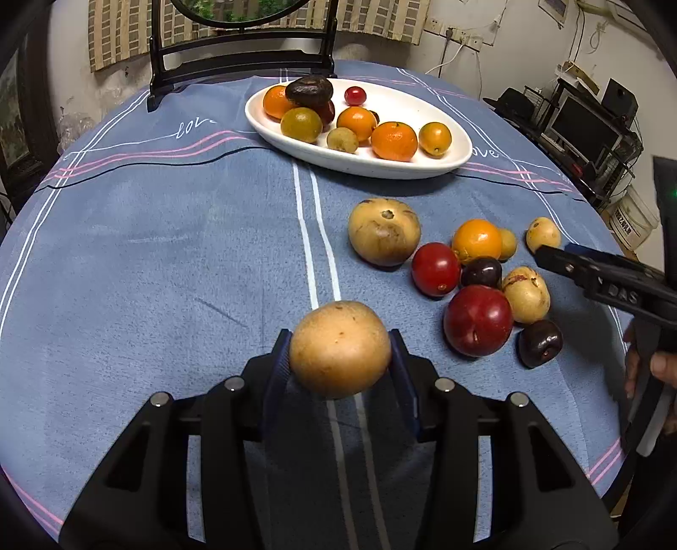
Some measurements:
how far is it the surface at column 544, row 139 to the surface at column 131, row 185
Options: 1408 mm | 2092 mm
1408 mm

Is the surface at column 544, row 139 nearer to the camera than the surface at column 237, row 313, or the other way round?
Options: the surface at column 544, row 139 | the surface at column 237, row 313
the surface at column 237, row 313

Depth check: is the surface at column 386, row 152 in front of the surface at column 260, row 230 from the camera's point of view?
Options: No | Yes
No

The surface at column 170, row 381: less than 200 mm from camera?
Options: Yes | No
Yes

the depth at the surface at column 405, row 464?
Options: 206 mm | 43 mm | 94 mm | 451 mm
94 mm

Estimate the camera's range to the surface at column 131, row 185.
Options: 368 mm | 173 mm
173 mm

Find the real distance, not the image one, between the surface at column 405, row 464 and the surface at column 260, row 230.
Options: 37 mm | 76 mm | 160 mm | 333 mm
160 mm

